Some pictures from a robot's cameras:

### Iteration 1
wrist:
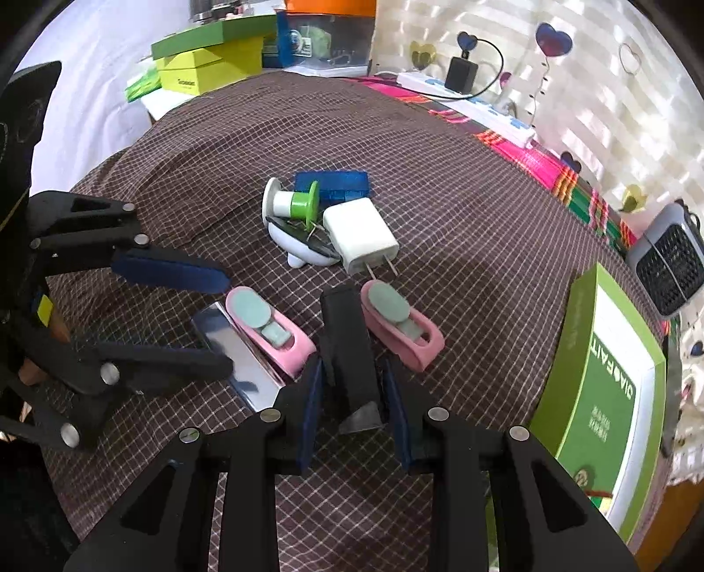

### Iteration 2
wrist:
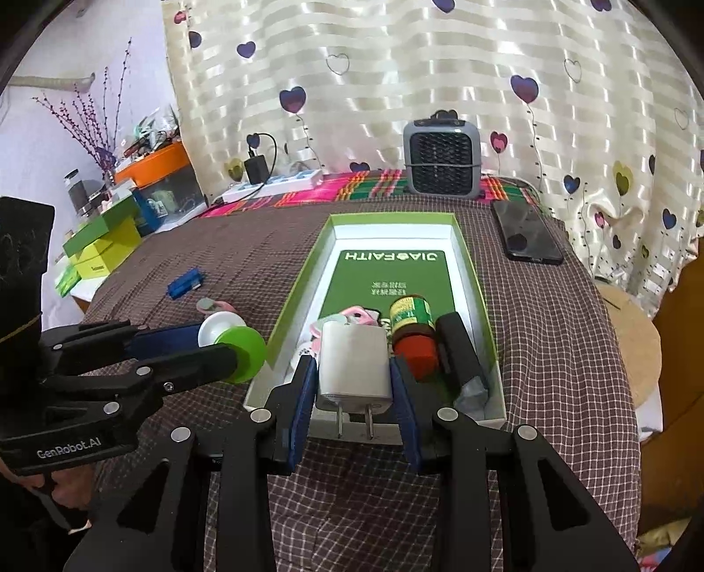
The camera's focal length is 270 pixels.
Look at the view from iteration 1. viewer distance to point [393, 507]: 4 inches
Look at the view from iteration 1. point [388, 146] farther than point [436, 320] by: 4 inches
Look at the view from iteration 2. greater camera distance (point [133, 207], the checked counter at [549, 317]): point [133, 207]
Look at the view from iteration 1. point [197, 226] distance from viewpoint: 6 inches
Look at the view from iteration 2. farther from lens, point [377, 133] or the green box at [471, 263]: point [377, 133]
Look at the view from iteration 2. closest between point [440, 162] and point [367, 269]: point [367, 269]
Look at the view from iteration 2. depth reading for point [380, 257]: 12 inches
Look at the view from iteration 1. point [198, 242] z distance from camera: 6 inches
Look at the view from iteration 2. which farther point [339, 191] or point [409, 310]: point [339, 191]
